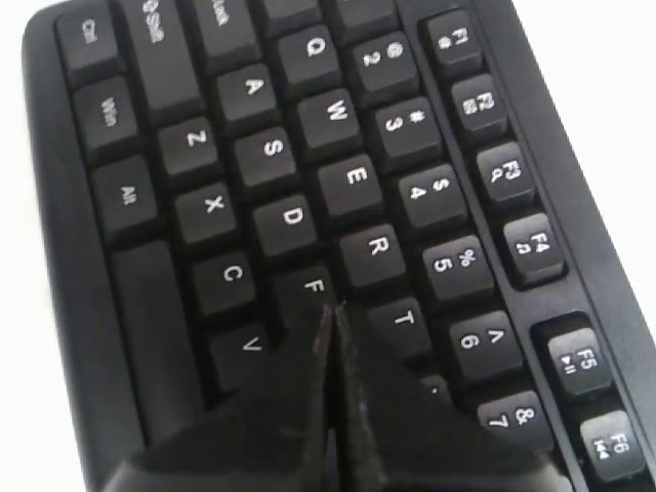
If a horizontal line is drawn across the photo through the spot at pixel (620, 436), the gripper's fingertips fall above it.
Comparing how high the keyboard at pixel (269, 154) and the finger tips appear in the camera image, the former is higher.
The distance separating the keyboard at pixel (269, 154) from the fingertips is 0.056m.
